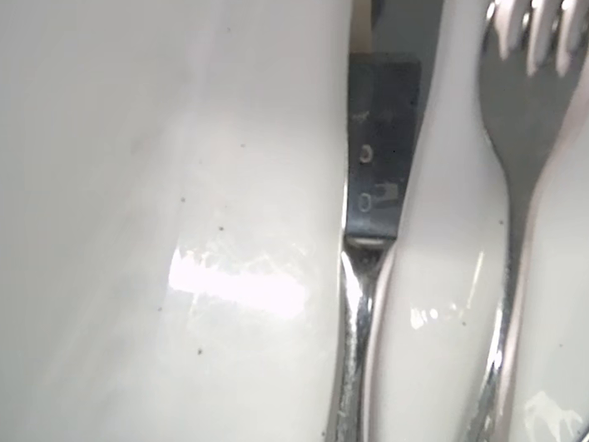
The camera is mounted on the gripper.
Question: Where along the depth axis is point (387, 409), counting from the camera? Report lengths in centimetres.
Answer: 14.3 centimetres

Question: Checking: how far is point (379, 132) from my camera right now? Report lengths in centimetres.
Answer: 10.8 centimetres

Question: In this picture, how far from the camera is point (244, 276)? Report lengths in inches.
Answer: 5.0 inches

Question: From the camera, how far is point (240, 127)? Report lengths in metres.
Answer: 0.111 metres

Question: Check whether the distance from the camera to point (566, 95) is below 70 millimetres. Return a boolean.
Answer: false

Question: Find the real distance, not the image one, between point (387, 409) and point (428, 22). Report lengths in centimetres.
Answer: 8.9 centimetres

